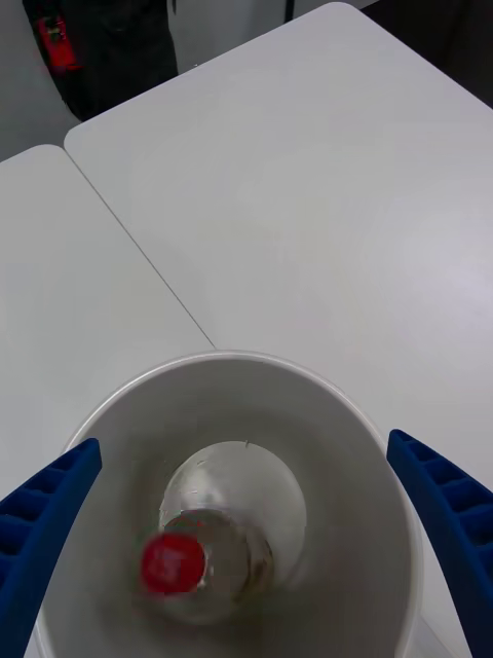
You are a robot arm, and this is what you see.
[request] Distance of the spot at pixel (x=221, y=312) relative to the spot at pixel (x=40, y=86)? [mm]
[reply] 1333 mm
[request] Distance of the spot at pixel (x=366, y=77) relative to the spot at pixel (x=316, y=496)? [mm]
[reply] 677 mm
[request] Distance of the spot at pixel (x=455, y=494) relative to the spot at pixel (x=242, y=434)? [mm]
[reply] 306 mm
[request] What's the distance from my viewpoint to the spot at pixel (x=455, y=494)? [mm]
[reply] 112 mm
